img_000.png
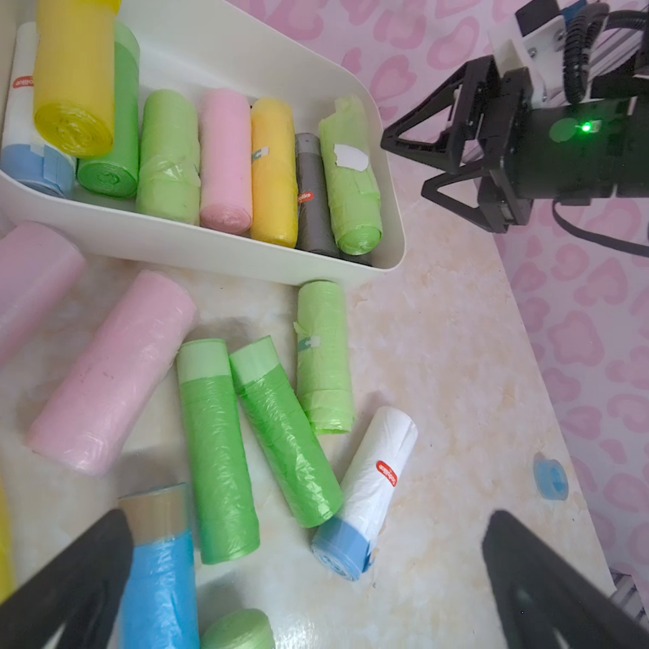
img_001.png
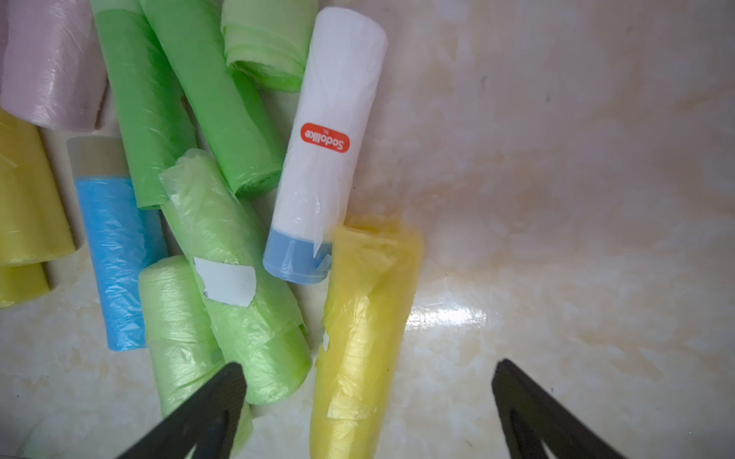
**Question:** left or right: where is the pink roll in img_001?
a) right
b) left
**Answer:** b) left

